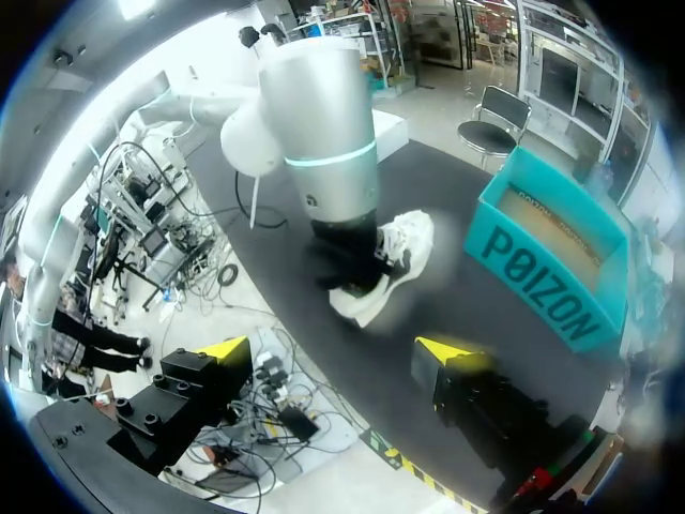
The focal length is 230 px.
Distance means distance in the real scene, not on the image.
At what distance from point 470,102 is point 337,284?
344.8 centimetres

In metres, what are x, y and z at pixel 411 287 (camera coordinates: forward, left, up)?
(0.445, -0.157, -0.057)

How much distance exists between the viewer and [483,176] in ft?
1.775

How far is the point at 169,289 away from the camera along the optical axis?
5.517ft

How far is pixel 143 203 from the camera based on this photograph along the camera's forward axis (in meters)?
2.362

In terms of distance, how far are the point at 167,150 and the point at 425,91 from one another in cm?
431.3

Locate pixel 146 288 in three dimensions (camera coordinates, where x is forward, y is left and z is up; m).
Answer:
(1.887, 2.137, -0.326)

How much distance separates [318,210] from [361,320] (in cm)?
24.8

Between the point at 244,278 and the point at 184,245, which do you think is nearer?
the point at 244,278

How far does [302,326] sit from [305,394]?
0.717 metres

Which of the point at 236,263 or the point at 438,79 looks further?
the point at 438,79

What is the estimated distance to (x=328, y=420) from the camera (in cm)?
87.9

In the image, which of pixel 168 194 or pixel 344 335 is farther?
pixel 168 194

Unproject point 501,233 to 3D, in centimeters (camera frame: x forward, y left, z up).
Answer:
(32.5, -30.0, 4.6)

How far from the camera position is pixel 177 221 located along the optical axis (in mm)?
2079

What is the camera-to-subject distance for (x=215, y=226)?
1.952m

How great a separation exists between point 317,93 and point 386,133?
55.5 cm

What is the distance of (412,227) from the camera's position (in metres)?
0.442

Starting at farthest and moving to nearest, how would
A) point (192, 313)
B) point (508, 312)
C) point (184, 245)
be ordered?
point (184, 245), point (192, 313), point (508, 312)

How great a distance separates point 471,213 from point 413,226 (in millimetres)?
198

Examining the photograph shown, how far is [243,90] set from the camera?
220mm

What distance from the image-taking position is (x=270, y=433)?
859 mm

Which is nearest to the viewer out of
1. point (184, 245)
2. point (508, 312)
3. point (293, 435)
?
point (508, 312)
